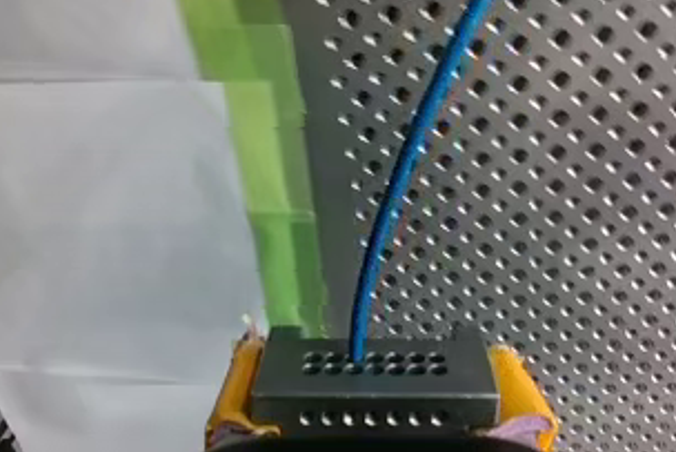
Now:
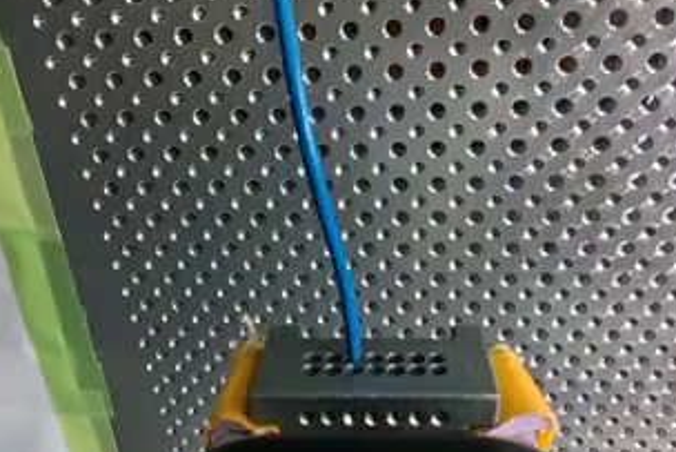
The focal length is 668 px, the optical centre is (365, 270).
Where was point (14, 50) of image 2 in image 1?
[295, 30]
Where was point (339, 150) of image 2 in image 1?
[622, 109]
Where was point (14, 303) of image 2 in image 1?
[254, 285]
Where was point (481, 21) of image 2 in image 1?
out of view
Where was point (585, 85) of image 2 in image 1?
out of view
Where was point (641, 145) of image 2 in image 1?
out of view
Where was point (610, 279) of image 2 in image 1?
out of view
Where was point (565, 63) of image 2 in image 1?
out of view
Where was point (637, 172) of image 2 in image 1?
out of view
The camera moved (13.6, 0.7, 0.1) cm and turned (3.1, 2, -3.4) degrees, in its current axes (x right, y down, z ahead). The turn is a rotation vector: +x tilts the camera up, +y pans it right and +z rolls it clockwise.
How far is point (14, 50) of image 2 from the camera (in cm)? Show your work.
Match in image 1: (295, 30)
Lens distortion: small
Without the rotation = (295, 30) rotated by (-3.1, -2, 3.4) degrees = (286, 65)
Parallax in x = 286 - 14 = 272 px
Pixels from centre = 286 - 365 = -79 px
Depth = (focal length * move right - pixels from centre * move ahead) / parallax = (668 * 13.6 - (-79) * 0.1) / 272 = (9084.8 - (-7.9)) / 272 = 9092.7 / 272 = 33.4 cm
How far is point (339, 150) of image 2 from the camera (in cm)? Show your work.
Match in image 1: (622, 109)
Lens distortion: small
Without the rotation = (622, 109) rotated by (-3.1, -2, 3.4) degrees = (601, 163)
Parallax in x = 601 - 339 = 262 px
Pixels from centre = 601 - 365 = 236 px
Depth = (focal length * move right - pixels from centre * move ahead) / parallax = (668 * 13.6 - 236 * 0.1) / 262 = (9084.8 - 23.6) / 262 = 9061.2 / 262 = 34.6 cm
